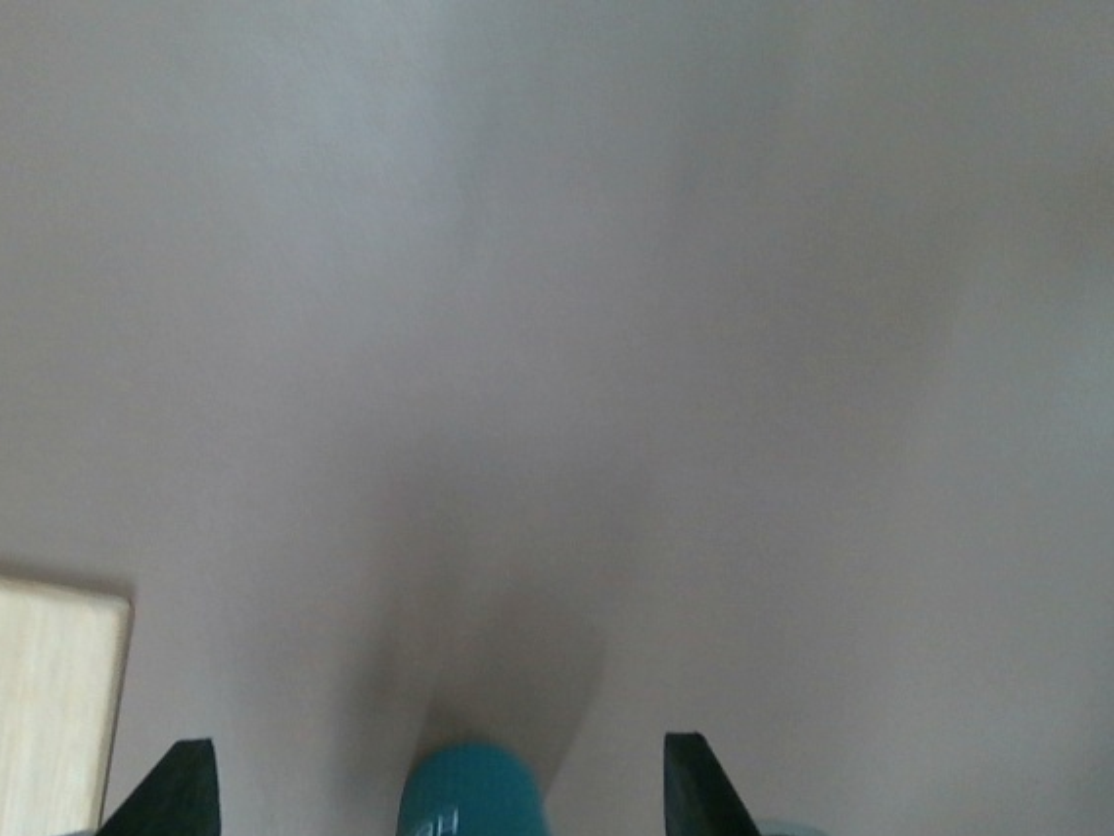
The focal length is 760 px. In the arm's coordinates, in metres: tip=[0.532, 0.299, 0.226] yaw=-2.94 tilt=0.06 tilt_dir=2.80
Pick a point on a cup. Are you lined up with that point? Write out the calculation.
Cup: at (498, 833)
Spot straight below the gripper: (445, 529)
Error right in the image ≈ 0.019 m
Error up in the image ≈ -0.107 m
Image right, in the arm's axes = (cos(yaw), sin(yaw)) = (cos(-2.94), sin(-2.94)) = (-0.980, -0.200)
Image up, in the arm's axes = (-sin(yaw), cos(yaw)) = (0.200, -0.980)
Move = error right * image right + error up * image up = 0.019 * (-0.980, -0.200) + (-0.107) * (0.200, -0.980) = (-0.040, 0.101) m
Target = tip + move = (0.532, 0.299) + (-0.040, 0.101) = (0.492, 0.400) m
Length of the move = sqrt((-0.040)^2 + 0.101^2) = 0.109 m
Lined up (within 0.02 m)? 0.109 >= 0.02, so no
